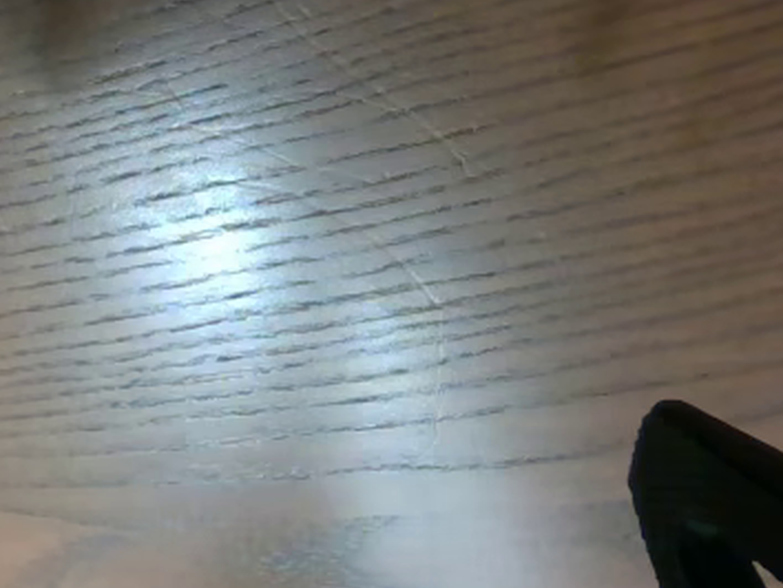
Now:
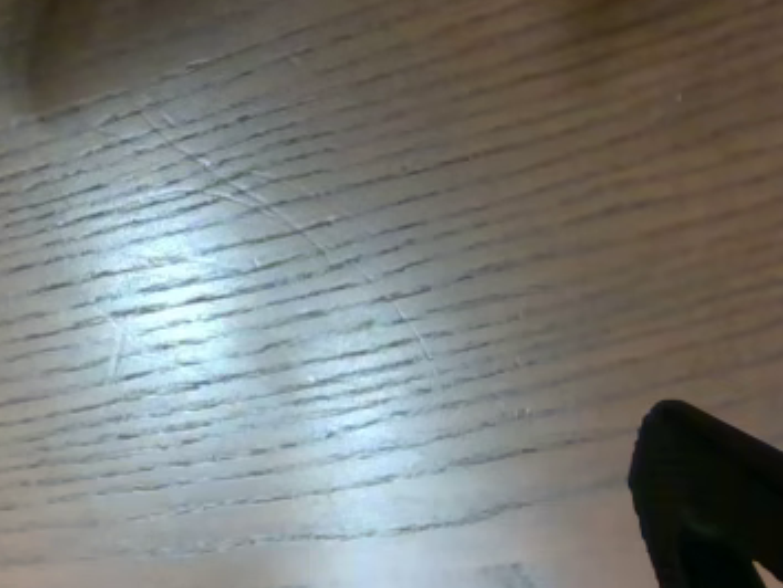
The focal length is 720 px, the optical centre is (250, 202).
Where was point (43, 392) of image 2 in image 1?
[95, 325]
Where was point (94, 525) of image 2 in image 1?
[134, 451]
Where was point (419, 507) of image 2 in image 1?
[444, 452]
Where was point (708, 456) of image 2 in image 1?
on the gripper
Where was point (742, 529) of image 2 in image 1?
on the gripper
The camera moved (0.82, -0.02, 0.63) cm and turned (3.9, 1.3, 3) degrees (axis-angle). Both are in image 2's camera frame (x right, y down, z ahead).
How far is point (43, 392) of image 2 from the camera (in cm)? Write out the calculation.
Match in image 1: (95, 325)
Lens distortion: small
Without the rotation = (95, 325) rotated by (-3.9, -1.3, -3) degrees = (84, 385)
Parallax in x = 84 − 43 = 41 px
Pixels from centre = 84 − 250 = -166 px
Depth = (focal length × move right − pixels from centre × move ahead) / parallax = (720 × 0.82 − (-166) × 0.63) / 41 = (590.4 − (-104.58)) / 41 = 694.98 / 41 = 17.0 cm
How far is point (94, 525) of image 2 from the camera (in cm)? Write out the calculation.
Match in image 1: (134, 451)
Lens distortion: small
Without the rotation = (134, 451) rotated by (-3.9, -1.3, -3) degrees = (129, 515)
Parallax in x = 129 − 94 = 35 px
Pixels from centre = 129 − 250 = -121 px
Depth = (focal length × move right − pixels from centre × move ahead) / parallax = (720 × 0.82 − (-121) × 0.63) / 35 = (590.4 − (-76.23)) / 35 = 666.63 / 35 = 19.0 cm
